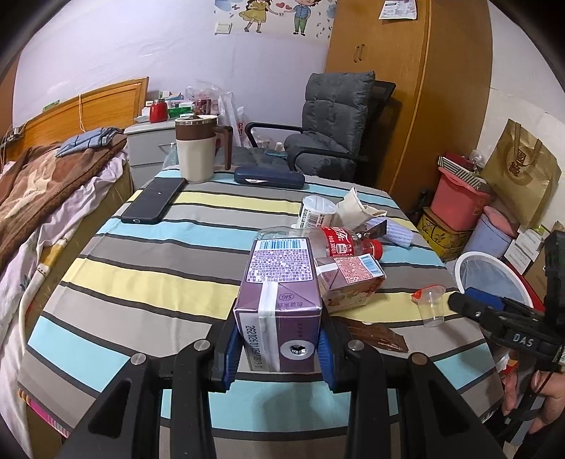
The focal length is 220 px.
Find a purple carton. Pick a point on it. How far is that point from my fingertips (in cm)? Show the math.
Where the fingertips would meet: at (279, 304), depth ≈ 13.1 cm
Purple carton: at (281, 304), depth ≈ 8.8 cm
Forward = object depth - fingertip depth = 8.8 - 13.1 = -4.3 cm
Right of the fingertips ≈ 0.1 cm
Down from the fingertips ≈ -1.1 cm
Distance = √(forward² + right² + down²) = √((-4.3)² + 0.1² + (-1.1)²) = 4.4 cm
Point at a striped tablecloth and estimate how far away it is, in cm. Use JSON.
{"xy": [141, 275], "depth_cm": 21.2}
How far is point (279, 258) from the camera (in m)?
0.116
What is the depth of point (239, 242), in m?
0.288
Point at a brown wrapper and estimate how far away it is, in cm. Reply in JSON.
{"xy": [374, 339], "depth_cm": 18.7}
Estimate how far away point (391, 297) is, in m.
0.244
